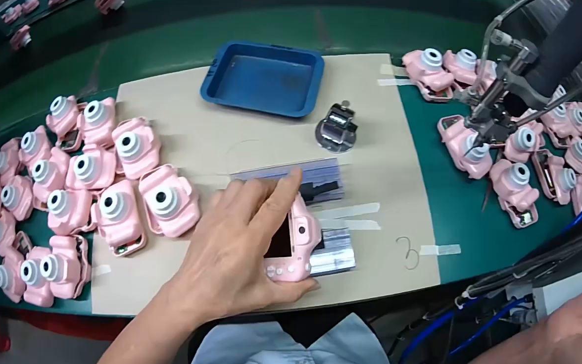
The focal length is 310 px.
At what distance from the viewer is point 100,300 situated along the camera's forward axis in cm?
31.5

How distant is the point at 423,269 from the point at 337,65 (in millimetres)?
316

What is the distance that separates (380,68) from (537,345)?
1.374ft

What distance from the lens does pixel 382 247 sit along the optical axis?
344 millimetres

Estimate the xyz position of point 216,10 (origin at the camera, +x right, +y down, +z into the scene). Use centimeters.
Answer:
(-15.0, -34.6, 53.0)

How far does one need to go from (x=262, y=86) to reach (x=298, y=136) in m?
0.091

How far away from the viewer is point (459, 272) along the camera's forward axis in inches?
13.01

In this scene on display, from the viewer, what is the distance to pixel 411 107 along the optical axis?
417mm

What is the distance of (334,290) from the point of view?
327 mm

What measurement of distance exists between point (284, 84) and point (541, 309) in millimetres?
605

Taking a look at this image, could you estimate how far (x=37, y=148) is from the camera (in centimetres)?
35.9

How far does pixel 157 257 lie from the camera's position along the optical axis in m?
0.344

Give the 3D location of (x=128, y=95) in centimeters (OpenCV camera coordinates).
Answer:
(-26.3, -14.4, 42.9)

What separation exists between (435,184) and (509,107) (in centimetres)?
17.9

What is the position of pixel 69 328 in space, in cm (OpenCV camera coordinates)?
(-59.4, 37.0, 57.7)

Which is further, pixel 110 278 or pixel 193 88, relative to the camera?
pixel 193 88

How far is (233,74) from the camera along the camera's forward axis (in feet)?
1.399

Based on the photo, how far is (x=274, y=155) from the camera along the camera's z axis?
387 mm

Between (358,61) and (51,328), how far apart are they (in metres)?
0.961
